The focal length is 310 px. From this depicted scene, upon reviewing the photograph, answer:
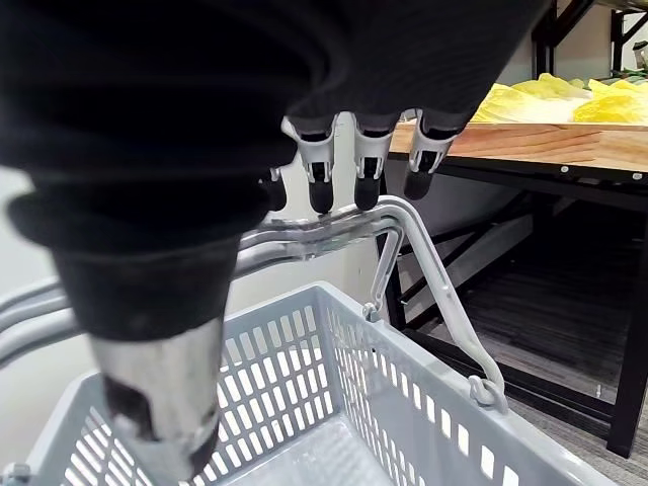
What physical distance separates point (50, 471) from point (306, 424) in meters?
0.238

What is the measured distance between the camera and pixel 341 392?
0.361 metres

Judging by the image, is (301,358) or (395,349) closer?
(395,349)

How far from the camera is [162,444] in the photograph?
0.265 feet

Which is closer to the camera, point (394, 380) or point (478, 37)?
point (478, 37)

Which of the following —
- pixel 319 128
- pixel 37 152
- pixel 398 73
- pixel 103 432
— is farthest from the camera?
pixel 103 432

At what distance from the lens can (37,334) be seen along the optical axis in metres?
0.125

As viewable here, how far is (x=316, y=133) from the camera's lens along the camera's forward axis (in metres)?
0.129

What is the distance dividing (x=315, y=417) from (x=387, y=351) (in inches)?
7.45

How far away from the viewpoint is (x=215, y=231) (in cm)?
5.6

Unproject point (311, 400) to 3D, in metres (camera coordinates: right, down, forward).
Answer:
(-0.005, 0.174, 0.365)

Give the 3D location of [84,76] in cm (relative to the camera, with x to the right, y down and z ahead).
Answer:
(-3.3, -2.6, 4.4)

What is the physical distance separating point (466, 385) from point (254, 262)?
5.81 inches

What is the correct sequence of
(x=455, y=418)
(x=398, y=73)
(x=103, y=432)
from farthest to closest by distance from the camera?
(x=103, y=432) → (x=455, y=418) → (x=398, y=73)

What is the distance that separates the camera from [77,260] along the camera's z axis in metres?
0.052

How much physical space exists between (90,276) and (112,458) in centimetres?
32.4

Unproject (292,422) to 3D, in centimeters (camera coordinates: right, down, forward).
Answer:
(-2.8, 19.8, 36.0)

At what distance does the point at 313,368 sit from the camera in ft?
1.180

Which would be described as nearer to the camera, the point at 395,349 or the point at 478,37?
the point at 478,37

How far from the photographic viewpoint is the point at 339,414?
37.1cm

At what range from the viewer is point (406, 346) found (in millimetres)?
221

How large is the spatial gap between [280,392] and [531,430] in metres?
0.253
